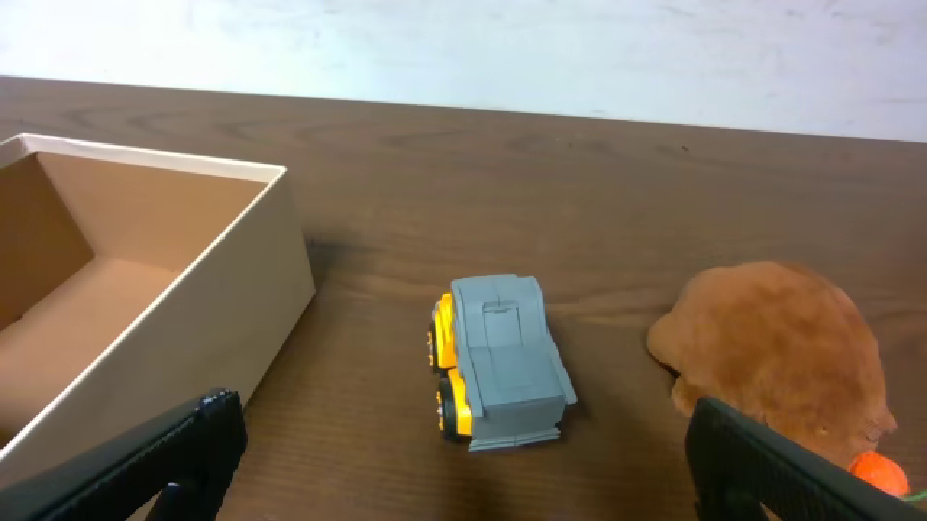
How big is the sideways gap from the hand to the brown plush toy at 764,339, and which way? My estimate is 147 millimeters right.
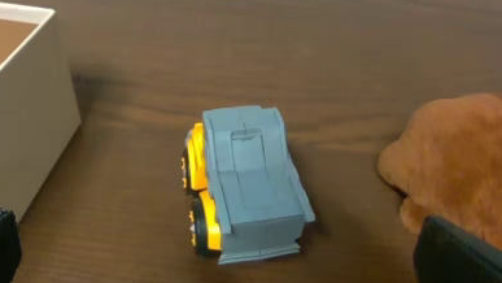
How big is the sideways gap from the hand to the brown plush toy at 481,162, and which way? My estimate is 145 millimeters right.
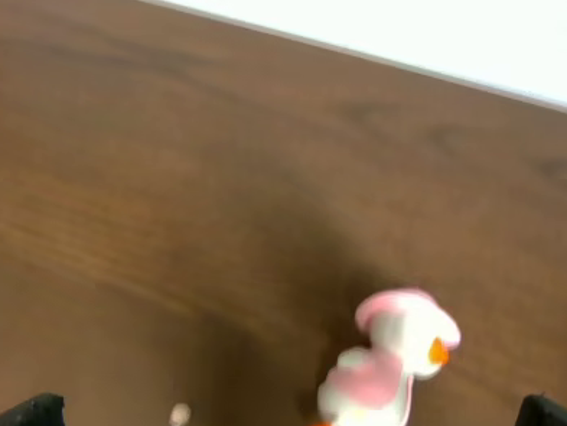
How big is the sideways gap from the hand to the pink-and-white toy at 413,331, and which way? My estimate is 81 millimeters right.
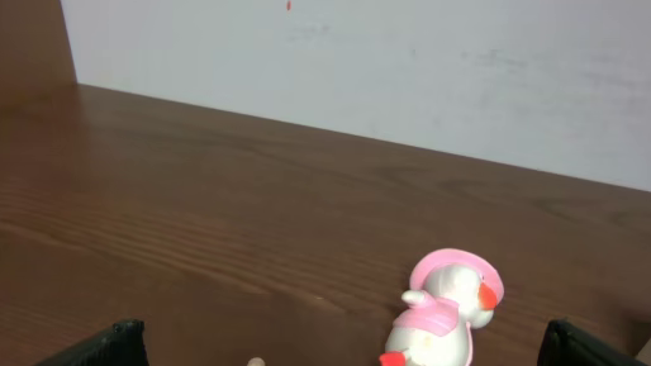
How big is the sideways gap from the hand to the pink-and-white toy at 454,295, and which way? My estimate is 82 millimeters right.
